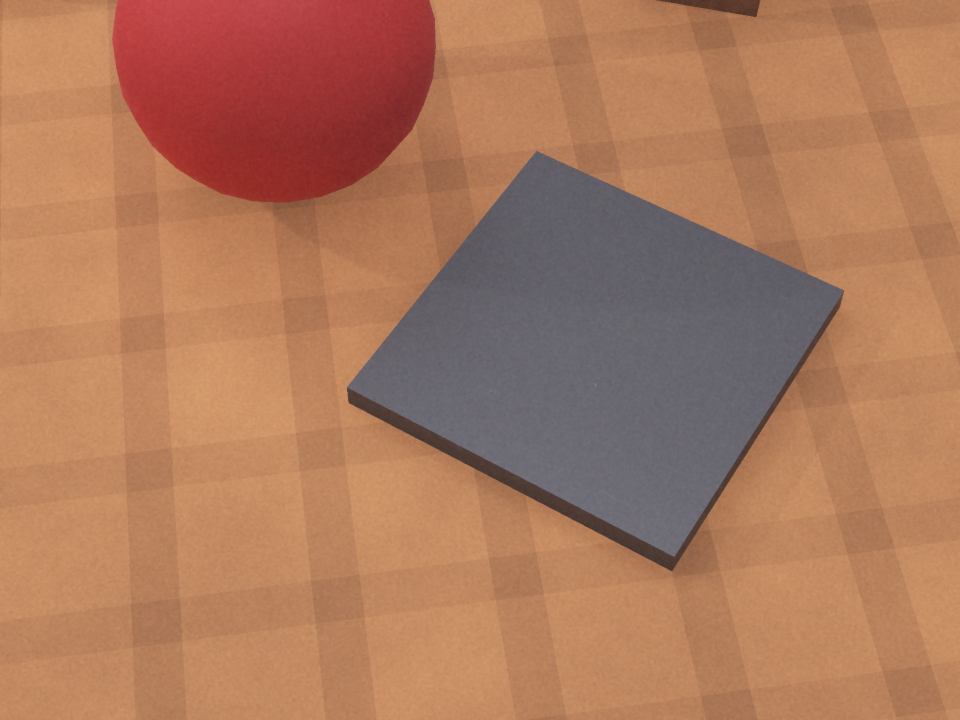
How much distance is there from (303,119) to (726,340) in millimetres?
107

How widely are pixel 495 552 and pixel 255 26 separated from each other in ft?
0.407

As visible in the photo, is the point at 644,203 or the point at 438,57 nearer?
the point at 644,203

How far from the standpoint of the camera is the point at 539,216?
17.54 inches

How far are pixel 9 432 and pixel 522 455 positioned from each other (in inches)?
4.52

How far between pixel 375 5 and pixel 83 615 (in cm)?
14.6

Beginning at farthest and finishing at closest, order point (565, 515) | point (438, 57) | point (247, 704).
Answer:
point (438, 57), point (565, 515), point (247, 704)

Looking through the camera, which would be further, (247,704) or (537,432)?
(537,432)

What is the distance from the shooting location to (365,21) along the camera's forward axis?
0.411m

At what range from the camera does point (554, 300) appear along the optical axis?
0.431 m

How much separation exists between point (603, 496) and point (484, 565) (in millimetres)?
29

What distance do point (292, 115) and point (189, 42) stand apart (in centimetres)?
2.7

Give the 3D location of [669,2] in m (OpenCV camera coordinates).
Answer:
(0.050, -0.095, 0.496)

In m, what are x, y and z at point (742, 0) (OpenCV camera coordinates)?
(0.068, -0.094, 0.489)

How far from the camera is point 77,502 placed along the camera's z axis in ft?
1.336

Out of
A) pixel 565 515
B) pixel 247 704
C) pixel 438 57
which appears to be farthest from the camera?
pixel 438 57

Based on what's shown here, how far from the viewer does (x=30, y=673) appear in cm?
38.3

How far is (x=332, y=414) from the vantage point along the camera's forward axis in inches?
16.55

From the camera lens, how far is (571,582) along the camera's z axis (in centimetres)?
39.5

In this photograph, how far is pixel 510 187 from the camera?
1.479 ft

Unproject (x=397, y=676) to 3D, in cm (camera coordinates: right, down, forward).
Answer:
(-1.7, 6.5, 38.2)

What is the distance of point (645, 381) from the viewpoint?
16.44 inches

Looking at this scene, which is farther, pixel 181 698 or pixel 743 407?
pixel 743 407
